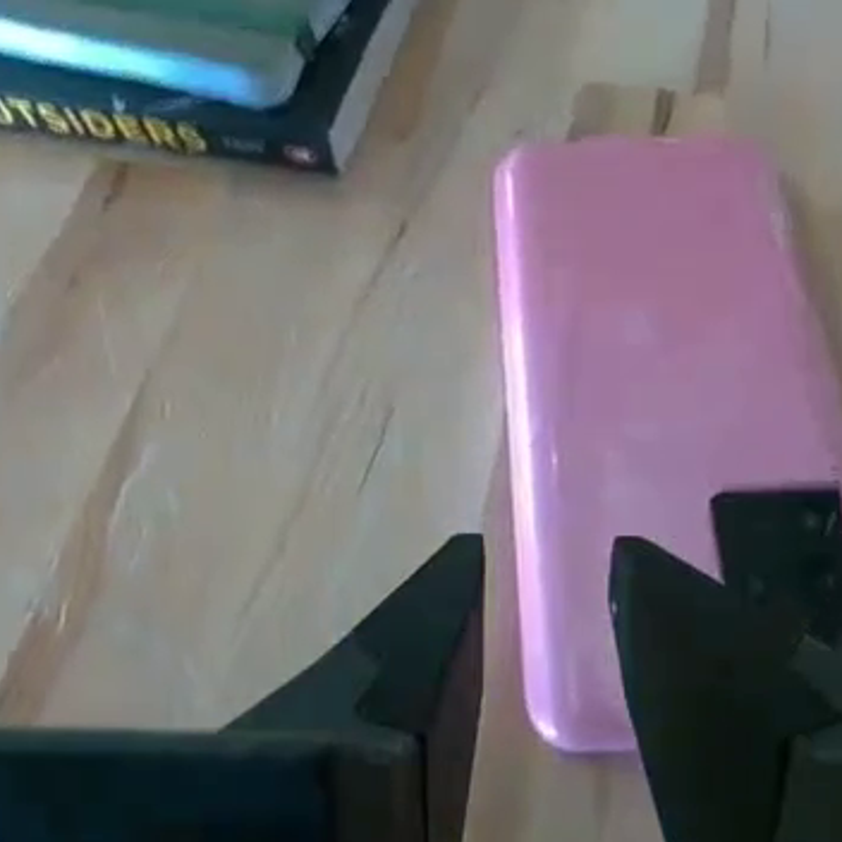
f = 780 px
- How far do I need to slide sideways to line up with the book at pixel [60, 108]? Give it in cm.
- 12.8 cm left
- What's the camera's distance to the book at pixel [60, 108]? Give it in cm.
- 21.9 cm
- In the hand cam, gripper up or down to aim squarely at the book at pixel [60, 108]?
- Up
